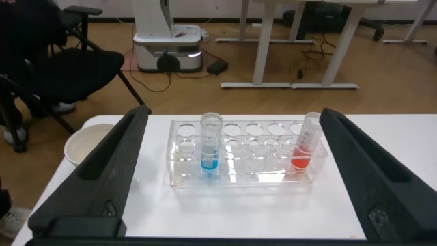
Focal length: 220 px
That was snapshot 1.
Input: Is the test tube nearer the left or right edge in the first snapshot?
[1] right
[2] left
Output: 1
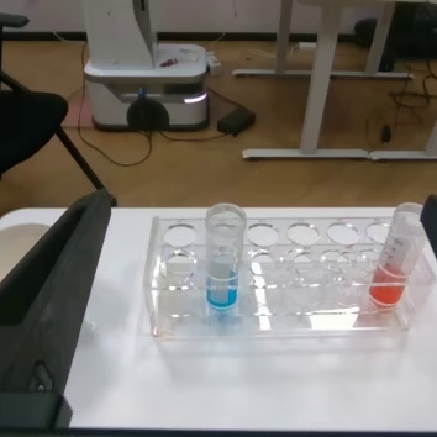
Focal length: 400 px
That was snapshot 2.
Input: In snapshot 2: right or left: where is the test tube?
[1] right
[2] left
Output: 1
